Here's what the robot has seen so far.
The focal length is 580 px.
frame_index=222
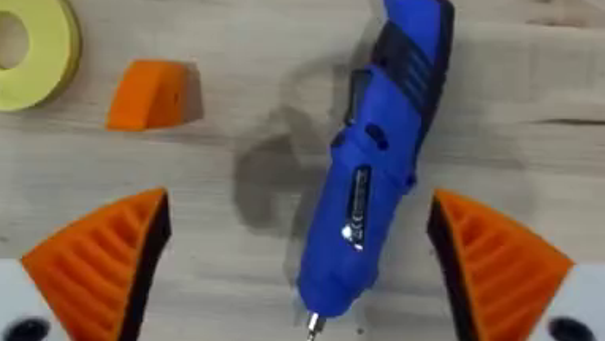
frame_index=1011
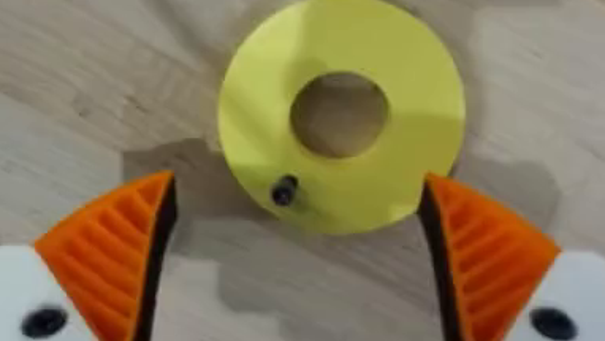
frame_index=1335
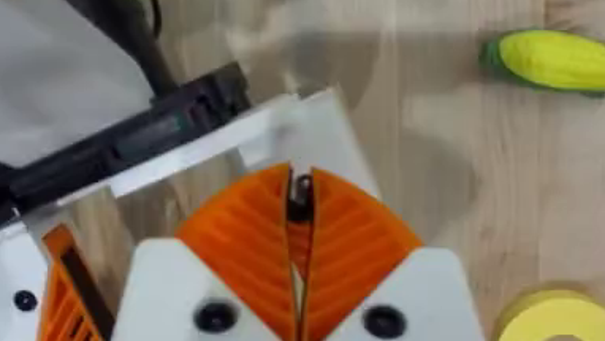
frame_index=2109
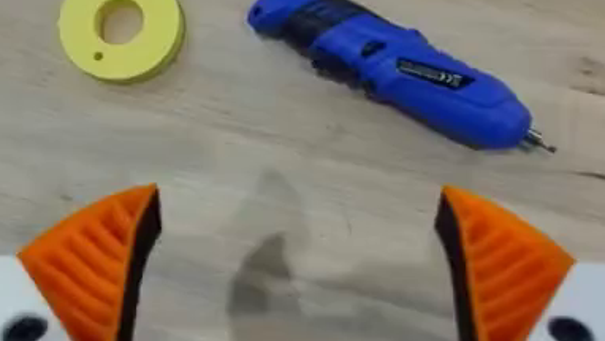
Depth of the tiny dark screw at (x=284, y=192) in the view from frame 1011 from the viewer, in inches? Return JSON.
{"value_in": 8.5}
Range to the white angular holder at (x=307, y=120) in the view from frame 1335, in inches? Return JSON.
{"value_in": 8.2}
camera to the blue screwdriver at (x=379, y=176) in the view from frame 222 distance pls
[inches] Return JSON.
{"value_in": 13.4}
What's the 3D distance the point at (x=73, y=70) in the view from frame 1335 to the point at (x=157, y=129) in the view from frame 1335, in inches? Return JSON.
{"value_in": 1.6}
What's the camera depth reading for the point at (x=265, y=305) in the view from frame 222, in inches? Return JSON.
{"value_in": 15.6}
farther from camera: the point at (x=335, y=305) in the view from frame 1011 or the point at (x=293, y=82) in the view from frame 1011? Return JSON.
{"value": "point at (x=335, y=305) in the view from frame 1011"}
